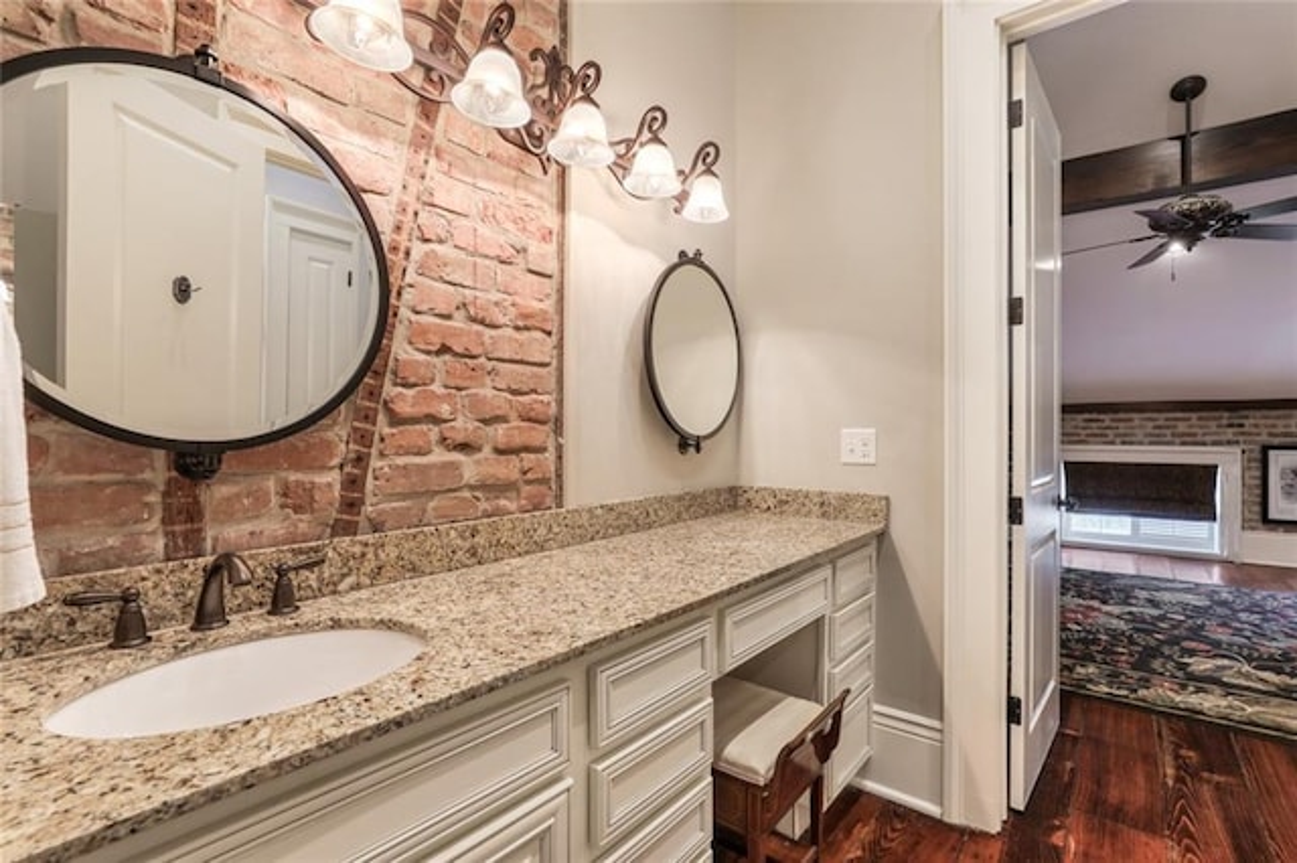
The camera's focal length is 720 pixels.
is the surface at 288,229 behind the round mirror frame near 651,365 depth-wise
Format: JSON
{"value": false}
is the white sink basin near 236,683 behind the surface at 617,377 depth-wise
Format: JSON
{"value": false}
Could you estimate how far the surface at 343,82 is from the camera? Measure in meters. Format: JSON
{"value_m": 1.22}
Estimate how far from the lens the surface at 432,464 is. Measure in meters. Format: JSON
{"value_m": 1.34}
